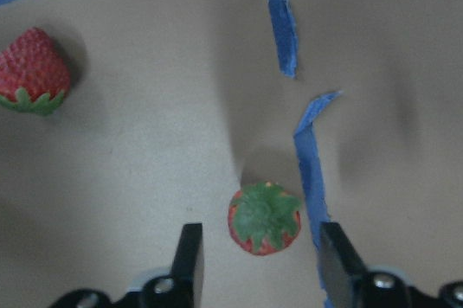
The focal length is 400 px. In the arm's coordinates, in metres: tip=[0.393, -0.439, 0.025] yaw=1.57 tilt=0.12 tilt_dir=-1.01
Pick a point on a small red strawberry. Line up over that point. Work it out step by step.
Small red strawberry: at (28, 76)
Spot straight below the gripper: (261, 246)
Gap right in the picture ≈ -0.090 m
Gap up in the picture ≈ 0.070 m
Picture right, in the arm's axes = (cos(yaw), sin(yaw)) = (cos(1.57), sin(1.57)) = (0.001, 1.000)
Picture up, in the arm's axes = (-sin(yaw), cos(yaw)) = (-1.000, 0.001)
Move = gap right × picture right + gap up × picture up = -0.090 × (0.001, 1.000) + 0.070 × (-1.000, 0.001) = (-0.070, -0.090) m
New position = tip + move = (0.393, -0.439) + (-0.070, -0.090) = (0.323, -0.529) m
Length of the move = √((-0.070)² + (-0.090)²) = 0.114 m
Lined up already (within 0.02 m)? 0.114 ≥ 0.02, so no
